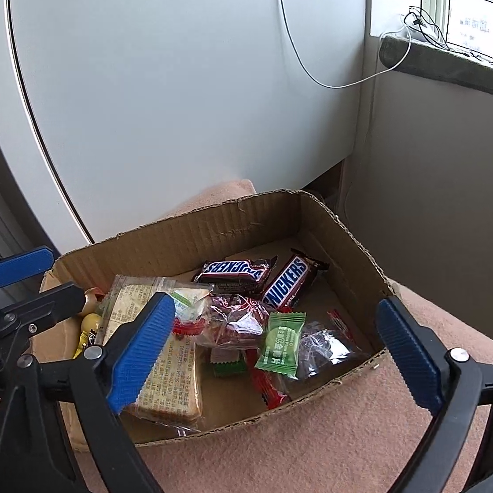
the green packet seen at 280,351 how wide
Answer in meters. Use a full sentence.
The estimated width of the green packet seen at 280,351 is 0.022 m.

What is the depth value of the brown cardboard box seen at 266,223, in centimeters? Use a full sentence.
Looking through the camera, the brown cardboard box seen at 266,223 is about 26.6 cm away.

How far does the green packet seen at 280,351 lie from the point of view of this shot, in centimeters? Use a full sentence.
The camera sees the green packet seen at 280,351 at a depth of 15.8 cm.

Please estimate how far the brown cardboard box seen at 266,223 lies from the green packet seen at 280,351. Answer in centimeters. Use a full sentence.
The estimated distance from the green packet seen at 280,351 to the brown cardboard box seen at 266,223 is 13.5 cm.

